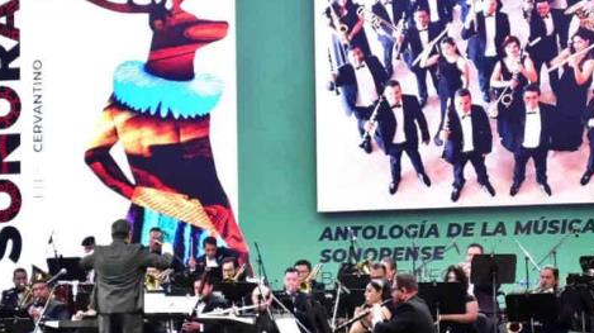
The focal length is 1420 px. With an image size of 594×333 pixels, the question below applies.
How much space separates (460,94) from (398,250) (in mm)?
2165

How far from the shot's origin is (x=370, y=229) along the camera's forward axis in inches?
731

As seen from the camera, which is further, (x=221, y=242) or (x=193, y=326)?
(x=221, y=242)

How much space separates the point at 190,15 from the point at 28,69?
7.91 feet

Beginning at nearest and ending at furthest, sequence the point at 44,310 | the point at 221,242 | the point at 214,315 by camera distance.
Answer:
the point at 214,315, the point at 44,310, the point at 221,242

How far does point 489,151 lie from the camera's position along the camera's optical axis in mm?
18118

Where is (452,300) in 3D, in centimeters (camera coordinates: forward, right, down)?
(1410, 155, 133)

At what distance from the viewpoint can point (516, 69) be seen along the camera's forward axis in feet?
59.4

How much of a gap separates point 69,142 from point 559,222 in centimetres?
672

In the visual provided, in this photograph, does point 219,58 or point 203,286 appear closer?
point 203,286

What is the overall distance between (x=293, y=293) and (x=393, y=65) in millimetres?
4543

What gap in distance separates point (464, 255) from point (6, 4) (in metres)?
7.24

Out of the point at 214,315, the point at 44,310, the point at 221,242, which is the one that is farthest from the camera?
the point at 221,242

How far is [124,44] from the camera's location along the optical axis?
64.0 ft

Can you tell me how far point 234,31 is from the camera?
1924cm

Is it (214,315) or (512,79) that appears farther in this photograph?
(512,79)

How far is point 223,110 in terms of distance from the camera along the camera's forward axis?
1915cm

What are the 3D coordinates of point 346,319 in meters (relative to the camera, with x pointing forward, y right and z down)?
(14.25, 0.50, 1.54)

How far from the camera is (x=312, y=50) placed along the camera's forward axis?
19.0 metres

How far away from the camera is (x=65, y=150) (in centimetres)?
1956

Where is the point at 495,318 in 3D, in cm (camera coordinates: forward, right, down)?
(1591, 223, 171)

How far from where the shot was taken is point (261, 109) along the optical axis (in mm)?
19166

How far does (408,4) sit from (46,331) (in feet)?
20.7
